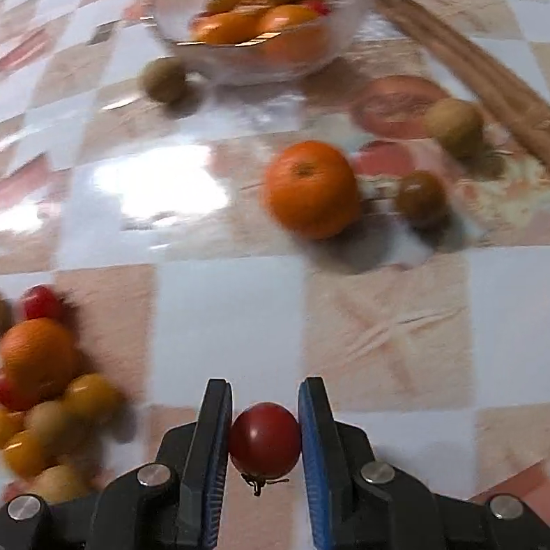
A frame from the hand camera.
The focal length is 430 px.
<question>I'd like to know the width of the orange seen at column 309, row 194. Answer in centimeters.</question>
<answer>3.5 cm.</answer>
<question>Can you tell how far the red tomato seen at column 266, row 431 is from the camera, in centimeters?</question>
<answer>10.1 cm.</answer>
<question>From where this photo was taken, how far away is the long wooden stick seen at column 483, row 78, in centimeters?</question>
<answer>16.8 cm.</answer>
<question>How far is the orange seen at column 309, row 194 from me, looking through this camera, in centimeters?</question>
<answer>15.1 cm.</answer>
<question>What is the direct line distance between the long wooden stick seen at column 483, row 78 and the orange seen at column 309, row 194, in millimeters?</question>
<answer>112 mm.</answer>
